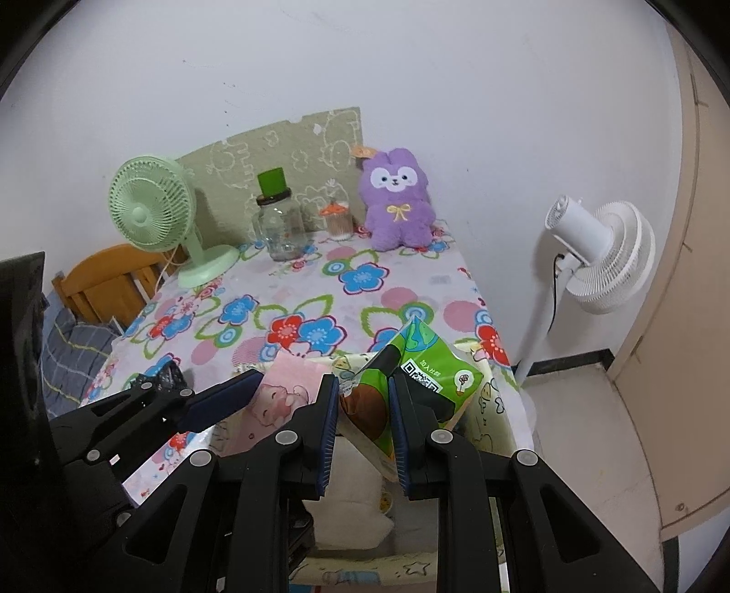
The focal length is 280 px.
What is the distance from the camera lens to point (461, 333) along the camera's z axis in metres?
0.340

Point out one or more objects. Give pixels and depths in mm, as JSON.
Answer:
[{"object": "green pack", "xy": [379, 411], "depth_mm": 114}]

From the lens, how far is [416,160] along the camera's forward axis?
546 millimetres

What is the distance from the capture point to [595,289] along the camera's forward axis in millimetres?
446

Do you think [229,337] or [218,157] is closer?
[229,337]

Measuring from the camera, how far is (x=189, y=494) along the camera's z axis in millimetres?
49

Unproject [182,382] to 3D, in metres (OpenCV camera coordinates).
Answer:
(-0.236, 0.091, 0.306)

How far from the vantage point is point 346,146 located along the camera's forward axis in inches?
21.05

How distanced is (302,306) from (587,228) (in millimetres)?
590

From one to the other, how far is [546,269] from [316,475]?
2.815 ft

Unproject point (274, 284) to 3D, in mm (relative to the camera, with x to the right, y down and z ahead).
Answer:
(-162, -51, 496)

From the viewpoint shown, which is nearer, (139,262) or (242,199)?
(242,199)

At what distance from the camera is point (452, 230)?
0.651 metres

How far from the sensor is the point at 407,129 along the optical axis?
1.653 feet

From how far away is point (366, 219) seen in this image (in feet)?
1.752

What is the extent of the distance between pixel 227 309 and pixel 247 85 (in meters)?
0.497

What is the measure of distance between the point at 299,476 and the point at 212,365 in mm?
350

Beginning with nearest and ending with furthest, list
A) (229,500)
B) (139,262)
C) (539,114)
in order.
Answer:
(229,500) < (539,114) < (139,262)
